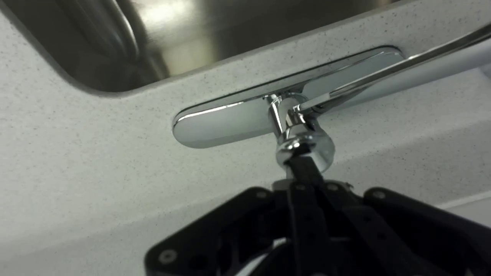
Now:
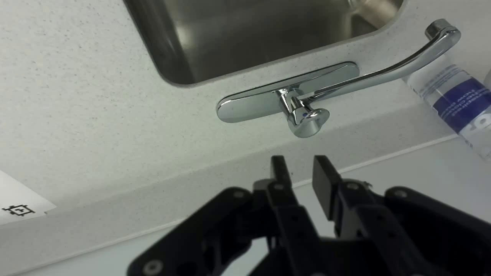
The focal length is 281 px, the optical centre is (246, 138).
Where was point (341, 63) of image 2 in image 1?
[373, 49]
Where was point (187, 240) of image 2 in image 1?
on the gripper
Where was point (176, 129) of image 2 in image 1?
[120, 159]
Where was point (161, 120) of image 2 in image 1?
[92, 147]
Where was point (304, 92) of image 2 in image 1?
[308, 98]
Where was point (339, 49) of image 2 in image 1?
[367, 23]
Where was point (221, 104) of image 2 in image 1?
[177, 121]
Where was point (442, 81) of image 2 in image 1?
out of view
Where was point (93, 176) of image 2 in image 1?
[25, 220]
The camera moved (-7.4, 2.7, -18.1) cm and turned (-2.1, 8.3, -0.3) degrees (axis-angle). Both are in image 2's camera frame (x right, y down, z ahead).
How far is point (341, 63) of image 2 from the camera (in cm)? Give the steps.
Same point in image 1: (373, 49)
Lens distortion: small
Without the rotation = (373, 49) rotated by (2.1, -8.3, 0.3) degrees = (328, 43)
Shift in y = 43 - 63 = -20 px
Pixels from centre = 43 - 138 = -95 px
Depth = (focal length * move down - pixels from centre * move ahead) / shift = (281 * 2.7 - (-95) * (-18.1)) / (-20) = (758.7 - 1719.5) / (-20) = -960.8 / (-20) = 48.0 cm
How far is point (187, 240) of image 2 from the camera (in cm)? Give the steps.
Same point in image 1: it moves with the camera, so can't triangulate
Depth ≈ 9.3 cm
